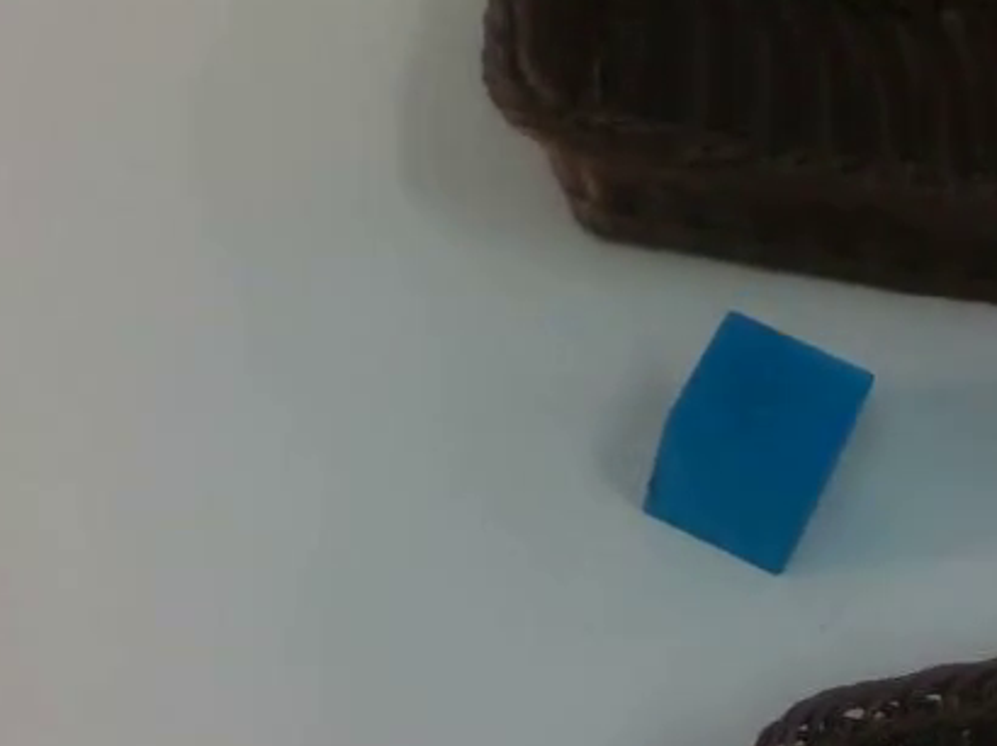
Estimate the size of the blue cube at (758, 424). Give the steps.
Real size ≈ 6.7 cm
Opposite edges: (705, 540), (798, 340)
Size in the image = √((798 − 705)² + (540 − 340)²) = 221 px
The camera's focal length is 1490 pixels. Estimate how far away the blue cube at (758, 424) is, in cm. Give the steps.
Distance from the camera = focal length × real size / size in the image = 1490 × 6.7 / 221 = 45.2 cm
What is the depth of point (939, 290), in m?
0.520
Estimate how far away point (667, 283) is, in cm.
51.4
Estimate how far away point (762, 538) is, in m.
0.447
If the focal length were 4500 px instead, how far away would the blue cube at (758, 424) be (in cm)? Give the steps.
Distance from the camera = focal length × real size / size in the image = 4500 × 6.7 / 221 = 136.4 cm
